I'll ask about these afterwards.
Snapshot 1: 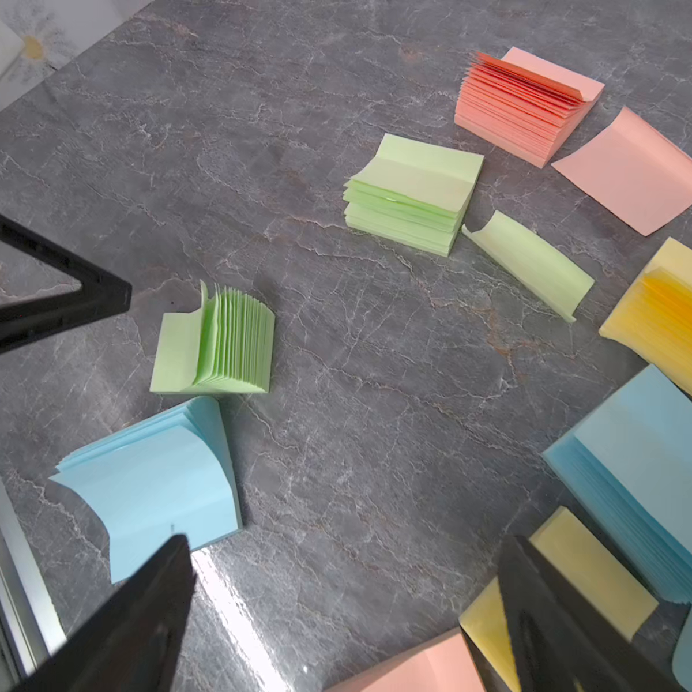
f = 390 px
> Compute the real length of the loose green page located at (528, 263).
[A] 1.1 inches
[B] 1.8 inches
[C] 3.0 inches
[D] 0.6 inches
[C]
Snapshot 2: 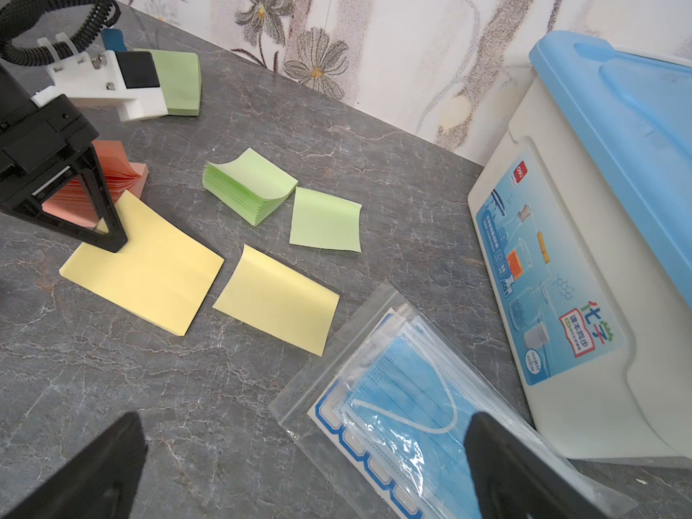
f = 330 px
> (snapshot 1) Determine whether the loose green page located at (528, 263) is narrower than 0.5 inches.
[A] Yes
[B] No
[B]
